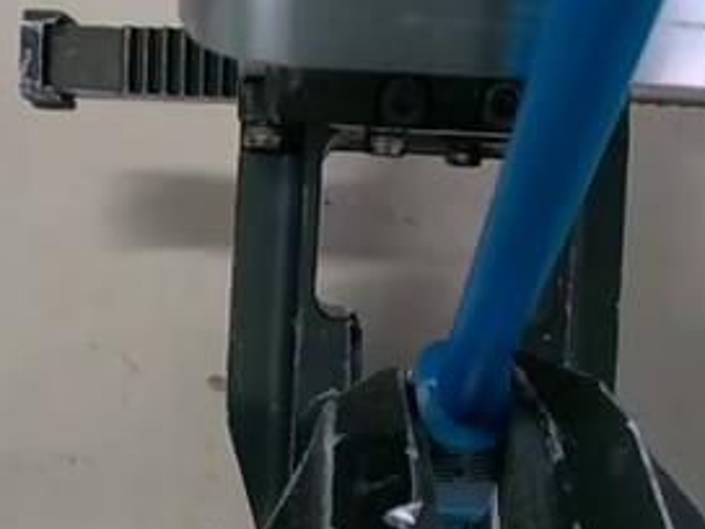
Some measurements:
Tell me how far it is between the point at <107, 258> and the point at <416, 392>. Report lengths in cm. 8.0 cm.
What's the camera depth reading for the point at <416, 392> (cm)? 8.7 cm.
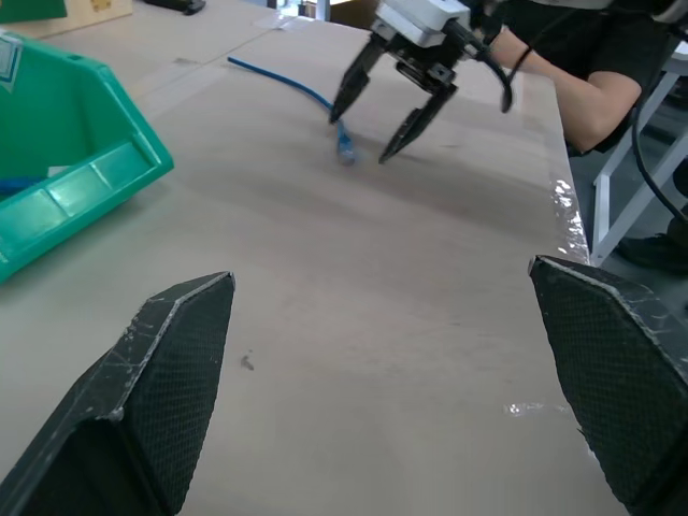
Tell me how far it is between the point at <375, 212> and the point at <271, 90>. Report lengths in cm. 21.8 cm.
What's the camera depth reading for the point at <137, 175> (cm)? 25.1 cm.
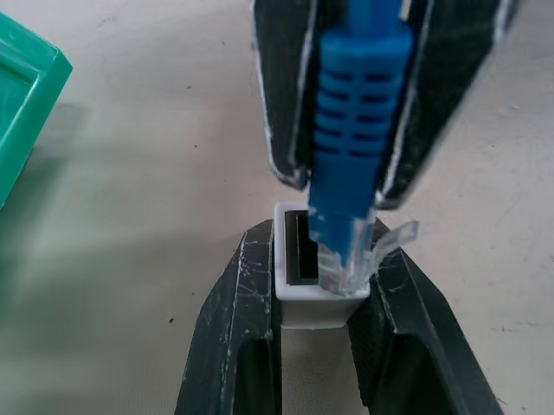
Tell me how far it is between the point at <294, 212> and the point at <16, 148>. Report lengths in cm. 9.0 cm.
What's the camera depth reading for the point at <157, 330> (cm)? 9.2 cm.
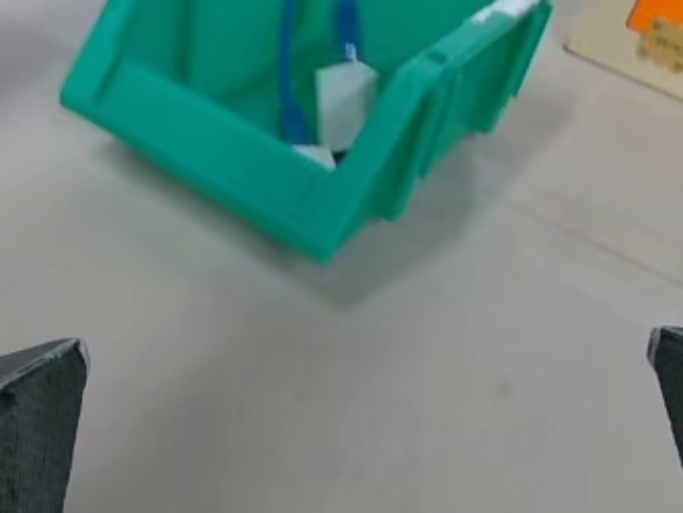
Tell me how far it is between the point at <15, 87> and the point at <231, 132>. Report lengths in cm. 11.7 cm.
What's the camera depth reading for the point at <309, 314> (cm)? 27.3 cm.
